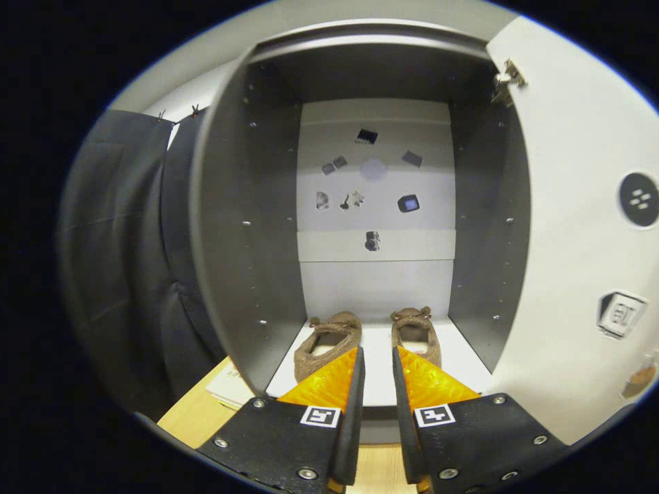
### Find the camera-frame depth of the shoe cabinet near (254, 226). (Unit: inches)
about 12.8 in

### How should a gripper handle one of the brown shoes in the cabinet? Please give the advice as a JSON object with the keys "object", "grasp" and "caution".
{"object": "brown shoe", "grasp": "Close the jaws gently on one side wall of the shoe near its opening, then lift it slowly.", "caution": "Avoid squeezing hard enough to deform the shoe, and do not pull on the bow."}

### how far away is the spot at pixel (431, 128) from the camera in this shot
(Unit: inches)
about 16.4 in

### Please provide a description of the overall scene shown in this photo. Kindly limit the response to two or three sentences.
A wrist or hand-held camera looks into an open cabinet with dark grey inner sides and a pale back panel bearing several small stickers or pictures. A pair of brown shoes rests on the white surface at the bottom, with the two jaws of a gripper in front of them. A white door with stickers stands open on the right, and dark fabric hangs on the left.

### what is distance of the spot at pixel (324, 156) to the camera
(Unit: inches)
about 18.3 in

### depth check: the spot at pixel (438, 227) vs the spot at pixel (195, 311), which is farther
the spot at pixel (195, 311)

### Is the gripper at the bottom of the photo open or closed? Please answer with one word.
Open

